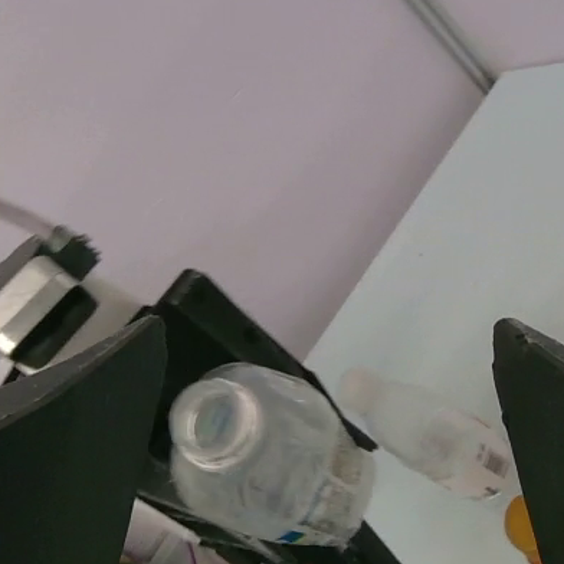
The white cap located at (360, 384) is how far from the bottle located at (266, 464) in metres? Roughly 0.229 m.
The bottle located at (266, 464): how wide in metres? Roughly 0.063 m.
how wide would u say the white cap located at (360, 384) is
(in metres) Roughly 0.032 m.
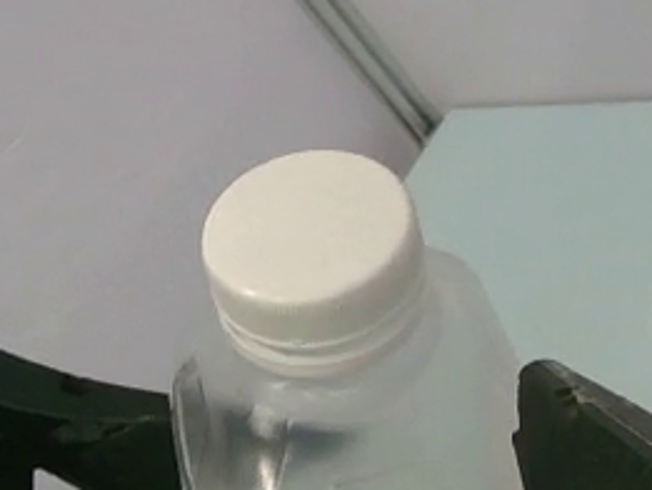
The white cap located at (313, 238) is how far from the bottle located at (345, 391) in metres? Roughly 0.031 m.
